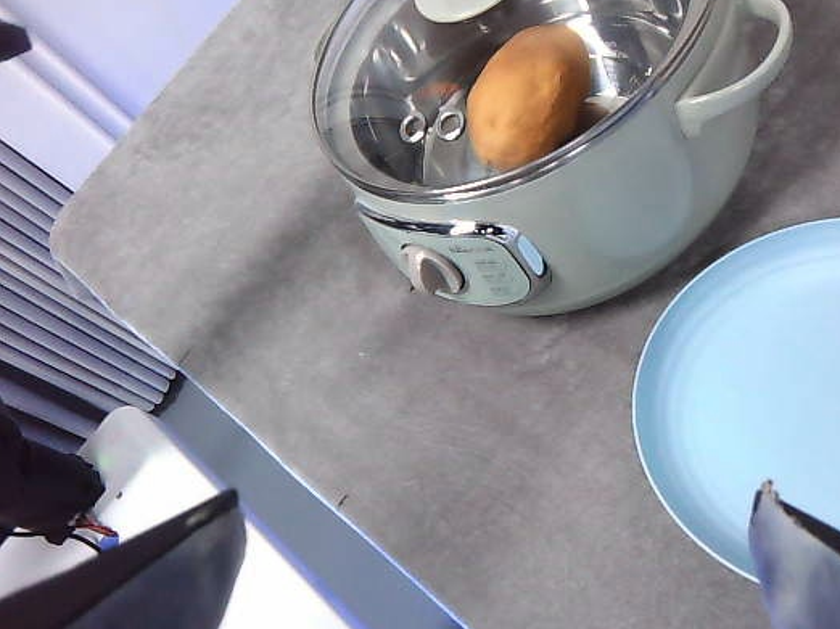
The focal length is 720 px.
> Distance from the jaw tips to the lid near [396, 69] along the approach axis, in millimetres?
388 mm
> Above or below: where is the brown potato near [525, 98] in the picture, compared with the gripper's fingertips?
Above
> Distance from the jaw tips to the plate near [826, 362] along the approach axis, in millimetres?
238 mm
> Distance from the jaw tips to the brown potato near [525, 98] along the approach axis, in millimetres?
328 mm
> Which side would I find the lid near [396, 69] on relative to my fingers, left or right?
Left
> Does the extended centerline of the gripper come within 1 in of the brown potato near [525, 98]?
No
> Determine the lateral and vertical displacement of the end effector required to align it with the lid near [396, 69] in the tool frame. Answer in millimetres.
65 mm to the left and 82 mm up
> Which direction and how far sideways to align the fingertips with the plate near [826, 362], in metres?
0.170 m to the right
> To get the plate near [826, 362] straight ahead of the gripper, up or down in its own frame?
Down
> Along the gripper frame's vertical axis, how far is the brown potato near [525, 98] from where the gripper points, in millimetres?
66 mm up
